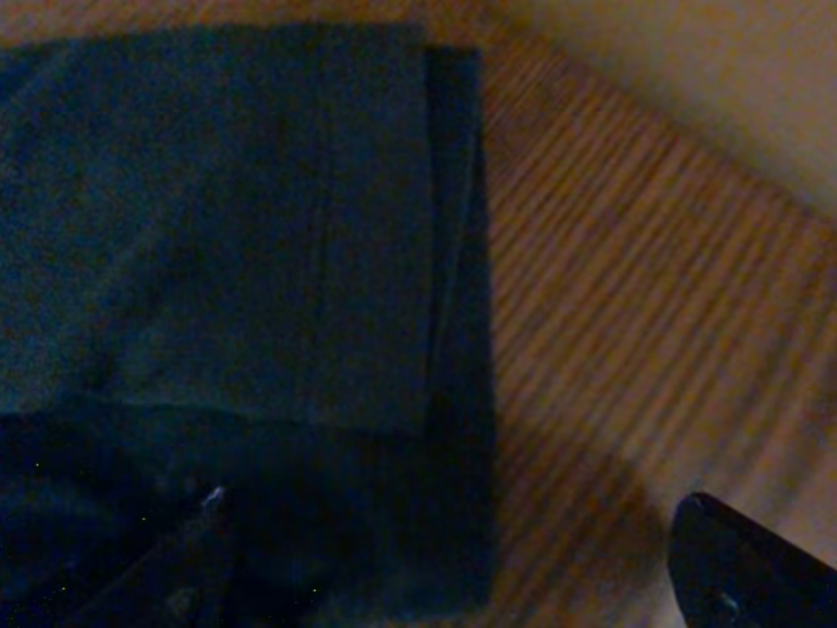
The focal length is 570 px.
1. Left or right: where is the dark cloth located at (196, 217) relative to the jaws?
left
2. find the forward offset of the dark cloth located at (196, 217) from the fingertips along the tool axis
1.6 inches
